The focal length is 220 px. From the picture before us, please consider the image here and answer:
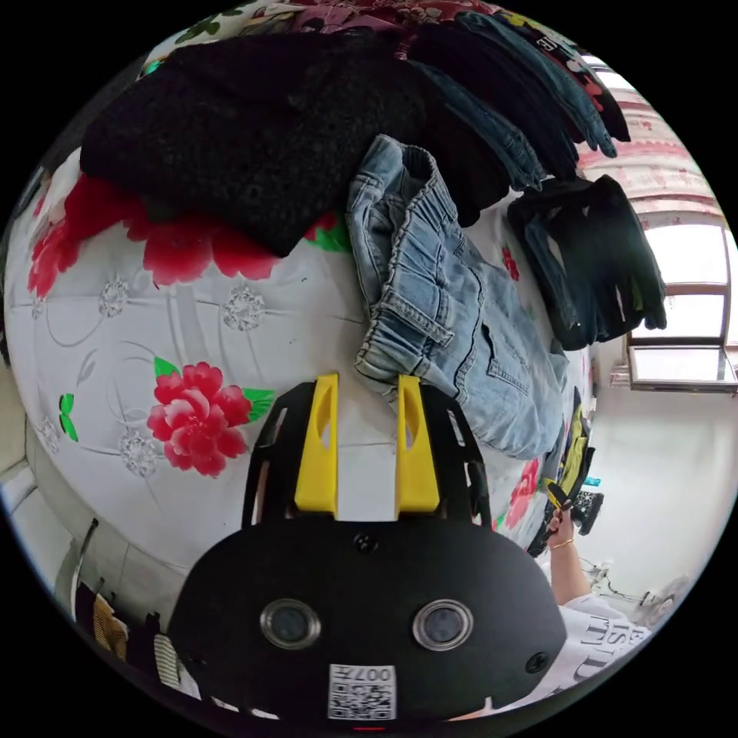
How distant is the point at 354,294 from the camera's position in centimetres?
18.7

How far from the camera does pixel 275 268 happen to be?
151mm

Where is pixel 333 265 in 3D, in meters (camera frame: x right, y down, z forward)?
(-0.034, -0.097, 0.176)

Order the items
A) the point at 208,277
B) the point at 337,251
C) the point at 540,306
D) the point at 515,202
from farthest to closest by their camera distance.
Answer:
the point at 540,306 → the point at 515,202 → the point at 337,251 → the point at 208,277

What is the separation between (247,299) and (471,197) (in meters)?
0.354

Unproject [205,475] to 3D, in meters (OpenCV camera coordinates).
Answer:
(-0.123, 0.075, 0.122)

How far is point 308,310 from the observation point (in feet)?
0.547

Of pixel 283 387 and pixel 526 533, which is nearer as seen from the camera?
pixel 283 387

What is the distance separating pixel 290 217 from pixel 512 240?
0.529m

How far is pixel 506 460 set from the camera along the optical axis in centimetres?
34.4

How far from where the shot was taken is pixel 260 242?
0.434ft

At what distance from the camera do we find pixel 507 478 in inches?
13.84

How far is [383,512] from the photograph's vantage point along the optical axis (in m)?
0.203

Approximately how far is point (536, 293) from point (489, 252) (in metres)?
0.267

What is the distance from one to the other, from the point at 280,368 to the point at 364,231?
132 millimetres

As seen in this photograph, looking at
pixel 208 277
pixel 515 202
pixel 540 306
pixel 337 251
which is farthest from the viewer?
pixel 540 306

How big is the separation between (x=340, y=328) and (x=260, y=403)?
0.292ft

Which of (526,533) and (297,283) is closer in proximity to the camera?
(297,283)

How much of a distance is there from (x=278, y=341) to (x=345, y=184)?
0.144m

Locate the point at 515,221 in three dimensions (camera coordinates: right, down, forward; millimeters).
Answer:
(357, -381, 382)

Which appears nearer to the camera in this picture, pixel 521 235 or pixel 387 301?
pixel 387 301

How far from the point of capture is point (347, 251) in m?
0.182

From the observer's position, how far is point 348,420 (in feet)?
0.608
